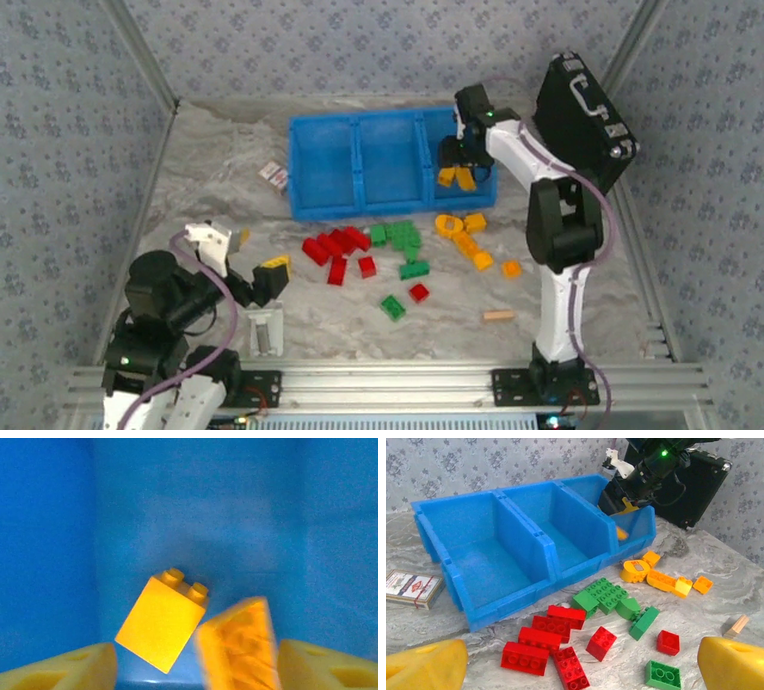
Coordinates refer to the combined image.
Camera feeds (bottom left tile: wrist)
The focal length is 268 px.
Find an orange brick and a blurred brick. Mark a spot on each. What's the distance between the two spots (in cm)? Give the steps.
Orange brick: pixel (160, 621), depth ≈ 13.0 cm
Blurred brick: pixel (240, 659), depth ≈ 12.8 cm
Difference in the image plane ≈ 4.3 cm
Depth difference = 13.0 - 12.8 = 0.2 cm
Distance = √(difference in the image plane² + depth difference²) = √(4.3² + 0.2²) = 4.3 cm
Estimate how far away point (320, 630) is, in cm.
14.0
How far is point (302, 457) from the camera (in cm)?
15.1
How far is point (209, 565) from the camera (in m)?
0.16
